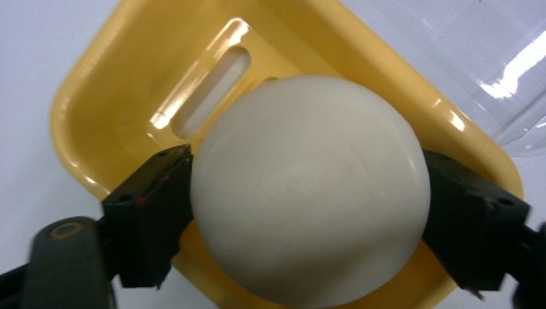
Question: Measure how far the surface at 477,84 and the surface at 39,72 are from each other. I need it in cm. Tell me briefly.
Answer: 18.5 cm or so.

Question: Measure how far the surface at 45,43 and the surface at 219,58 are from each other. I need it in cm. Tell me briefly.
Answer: 8.1 cm or so.

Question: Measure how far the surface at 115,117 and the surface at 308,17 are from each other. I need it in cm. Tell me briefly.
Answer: 8.0 cm or so.

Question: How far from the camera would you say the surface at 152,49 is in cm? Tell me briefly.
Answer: I'd say 9.7 cm.

